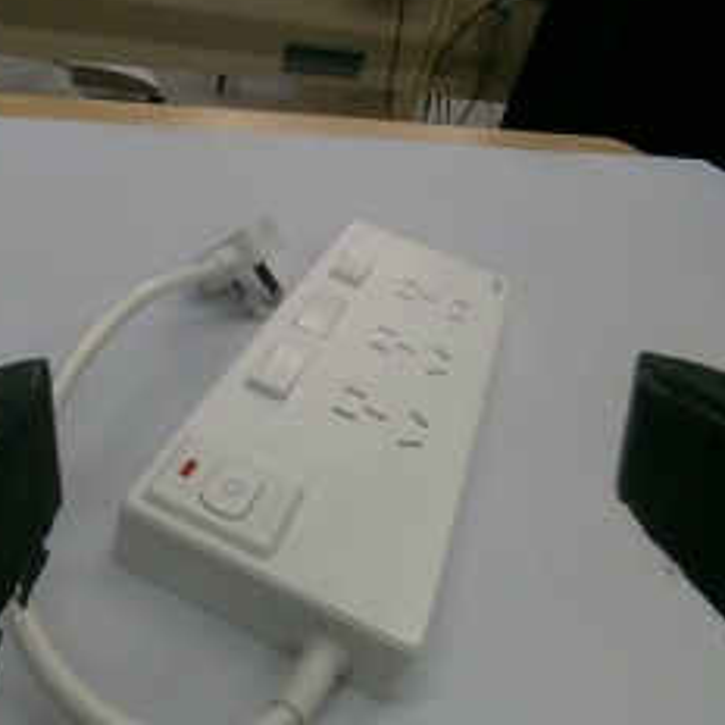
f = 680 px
Ignore everything else; how wide is the white power strip? Tell me briefly.
Around 8.4 cm, I'd say.
Give me the direct distance from the white power strip @ (x=292, y=504) to the plug @ (x=254, y=245). Tell me briefly.
Approximately 12.7 cm.
If I'm looking through this camera, how far away is the plug @ (x=254, y=245)? Tell me briefly.
Looks like 28.2 cm.
